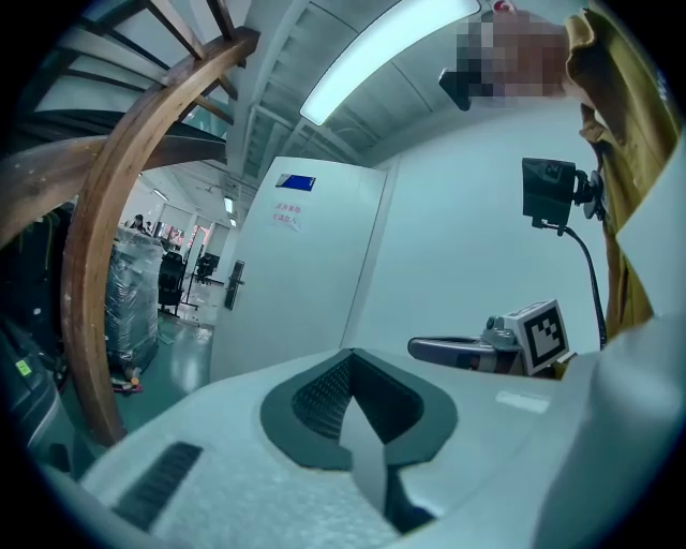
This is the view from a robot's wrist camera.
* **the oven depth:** oven not visible
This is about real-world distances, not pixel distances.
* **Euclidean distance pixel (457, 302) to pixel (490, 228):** 29.6cm
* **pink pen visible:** no
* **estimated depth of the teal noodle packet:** not in view
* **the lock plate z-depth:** 95.1cm
